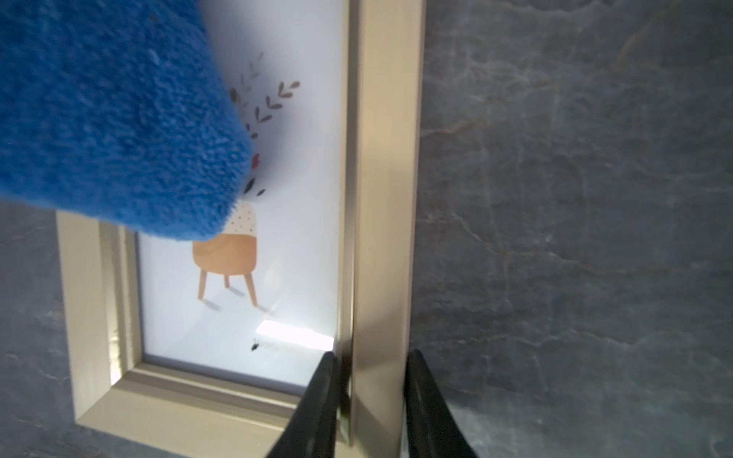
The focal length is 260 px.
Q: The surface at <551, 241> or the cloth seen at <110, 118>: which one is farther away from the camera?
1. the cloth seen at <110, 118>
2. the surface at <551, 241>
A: 2
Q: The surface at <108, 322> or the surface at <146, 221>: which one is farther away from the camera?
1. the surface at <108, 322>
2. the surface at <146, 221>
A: 1
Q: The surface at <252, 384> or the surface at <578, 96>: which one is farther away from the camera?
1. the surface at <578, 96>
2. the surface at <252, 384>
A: 2
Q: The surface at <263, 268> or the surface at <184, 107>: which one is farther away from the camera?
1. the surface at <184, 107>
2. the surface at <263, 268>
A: 2
